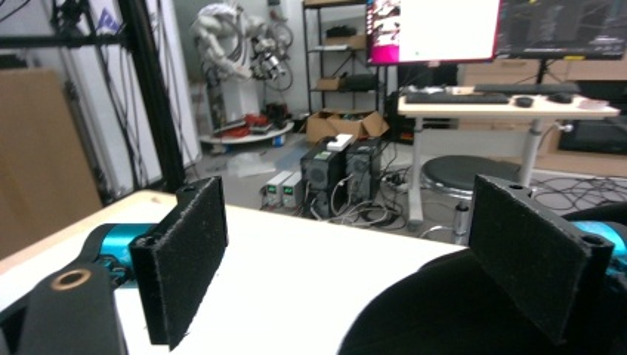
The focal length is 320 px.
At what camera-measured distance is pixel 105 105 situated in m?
1.819

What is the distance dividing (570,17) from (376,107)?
174.7 centimetres

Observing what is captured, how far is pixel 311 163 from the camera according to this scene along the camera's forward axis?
5.750ft

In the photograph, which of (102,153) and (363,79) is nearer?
(102,153)

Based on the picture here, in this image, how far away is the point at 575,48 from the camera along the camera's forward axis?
1.471 m

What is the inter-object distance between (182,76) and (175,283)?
8.769 feet

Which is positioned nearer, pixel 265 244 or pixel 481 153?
pixel 265 244

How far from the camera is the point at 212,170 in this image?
264.9 centimetres

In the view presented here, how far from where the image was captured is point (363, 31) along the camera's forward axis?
322.1cm

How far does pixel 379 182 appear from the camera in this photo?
205.2 centimetres

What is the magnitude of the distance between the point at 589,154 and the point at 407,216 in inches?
56.84

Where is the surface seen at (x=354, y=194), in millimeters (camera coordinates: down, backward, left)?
(105, -1928, -243)

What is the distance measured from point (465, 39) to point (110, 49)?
160.1 cm

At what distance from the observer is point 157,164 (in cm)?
207.7

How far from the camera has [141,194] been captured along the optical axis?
0.788m

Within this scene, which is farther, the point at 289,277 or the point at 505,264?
the point at 289,277

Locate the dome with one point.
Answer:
[444,311]

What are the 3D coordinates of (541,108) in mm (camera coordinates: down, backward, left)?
(-280, -1307, -936)
